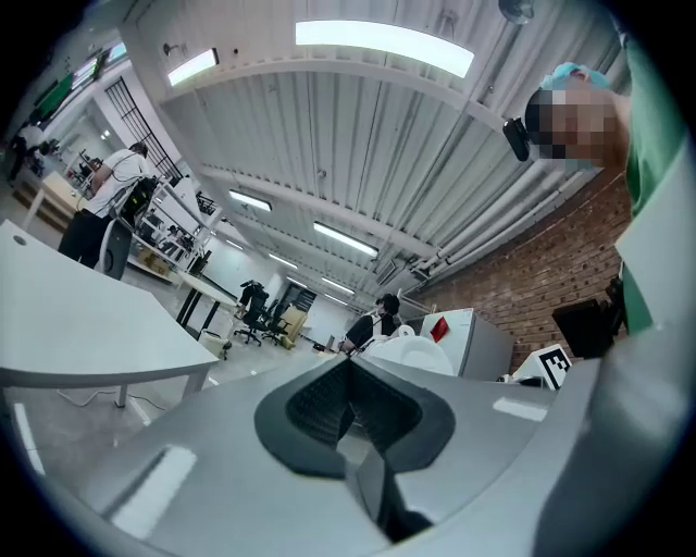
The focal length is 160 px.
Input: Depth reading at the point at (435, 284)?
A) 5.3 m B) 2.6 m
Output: B) 2.6 m
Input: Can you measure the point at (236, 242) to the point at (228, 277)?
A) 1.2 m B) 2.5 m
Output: A) 1.2 m
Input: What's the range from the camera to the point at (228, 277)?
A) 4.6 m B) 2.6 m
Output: A) 4.6 m
